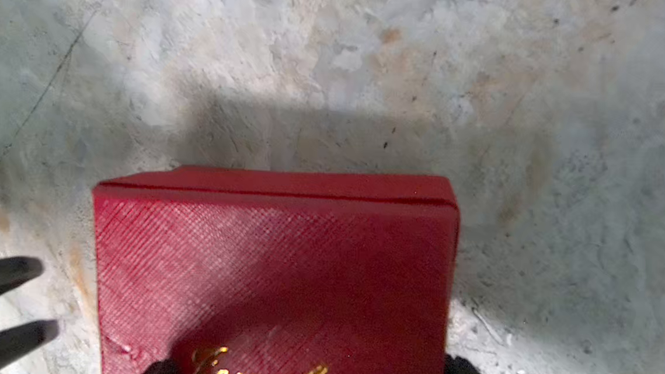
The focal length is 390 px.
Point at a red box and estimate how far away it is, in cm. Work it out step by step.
Pixel: (280, 279)
Opposite edges: (101, 337), (444, 339)
Size in pixels = sqrt((444 - 101)^2 + (339 - 337)^2) = 343 px
Real size ≈ 8.1 cm
Distance = focal length * real size / size in pixels = 390 * 8.1 / 343 = 9.2 cm
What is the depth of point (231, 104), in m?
0.121
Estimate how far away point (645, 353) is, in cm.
10.2
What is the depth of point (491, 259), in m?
0.108
